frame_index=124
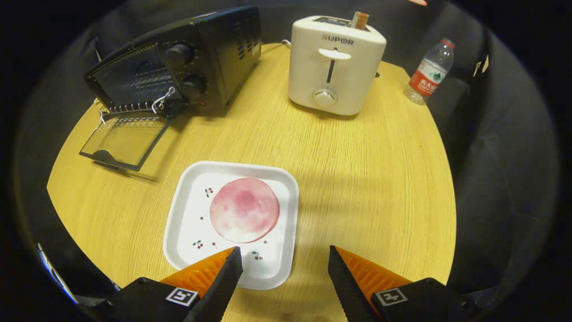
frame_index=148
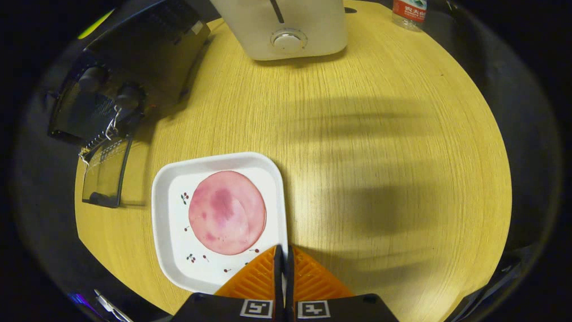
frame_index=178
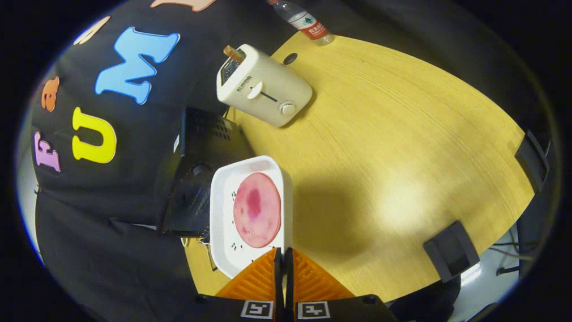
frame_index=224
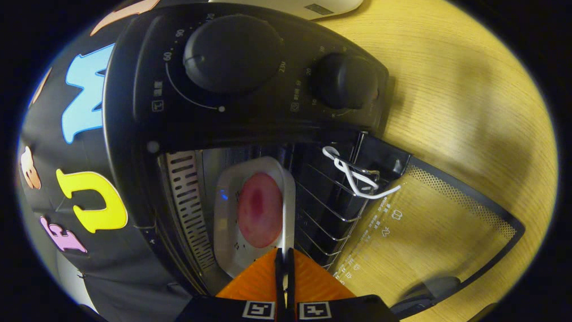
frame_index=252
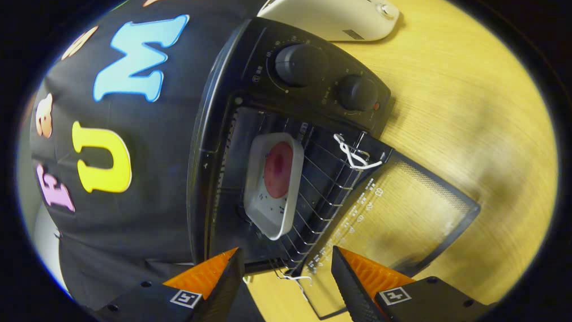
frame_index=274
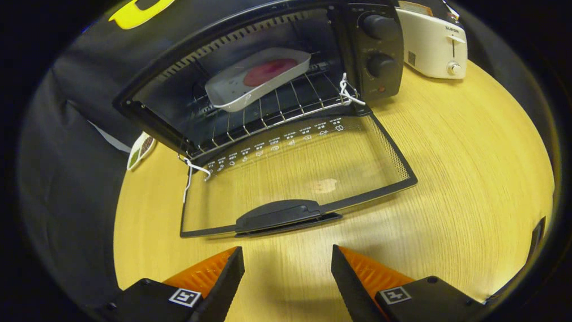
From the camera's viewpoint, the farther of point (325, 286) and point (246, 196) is point (246, 196).
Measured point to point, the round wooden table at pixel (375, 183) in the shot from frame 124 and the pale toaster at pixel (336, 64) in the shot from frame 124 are 7.3 inches apart.
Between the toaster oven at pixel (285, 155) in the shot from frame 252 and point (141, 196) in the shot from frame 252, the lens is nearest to the toaster oven at pixel (285, 155) in the shot from frame 252.
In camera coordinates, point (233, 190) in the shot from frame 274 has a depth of 9.4 inches.
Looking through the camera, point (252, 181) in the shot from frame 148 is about 6.2 inches away.
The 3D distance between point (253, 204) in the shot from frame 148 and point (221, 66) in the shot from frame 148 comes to 9.4 inches.
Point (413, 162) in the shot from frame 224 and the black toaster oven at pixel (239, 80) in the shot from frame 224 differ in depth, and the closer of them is the black toaster oven at pixel (239, 80) in the shot from frame 224.
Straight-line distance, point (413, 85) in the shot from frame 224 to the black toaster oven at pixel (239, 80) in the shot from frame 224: 5.9 inches.
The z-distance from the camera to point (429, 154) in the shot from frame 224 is 4.6 inches.
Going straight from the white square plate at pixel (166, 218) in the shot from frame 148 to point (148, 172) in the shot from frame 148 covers 3.8 inches.
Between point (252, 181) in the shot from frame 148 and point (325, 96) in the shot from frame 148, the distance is 4.6 inches.
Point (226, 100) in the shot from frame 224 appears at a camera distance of 2.6 inches.
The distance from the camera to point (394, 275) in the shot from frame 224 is 5.1 inches.
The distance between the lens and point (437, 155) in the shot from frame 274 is 6.5 inches.
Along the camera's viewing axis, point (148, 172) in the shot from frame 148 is 8.2 inches out.
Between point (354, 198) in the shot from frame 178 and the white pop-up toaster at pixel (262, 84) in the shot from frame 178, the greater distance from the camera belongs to the white pop-up toaster at pixel (262, 84) in the shot from frame 178.
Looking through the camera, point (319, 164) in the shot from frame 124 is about 9.2 inches away.
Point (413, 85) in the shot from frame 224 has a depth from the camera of 4.7 inches.
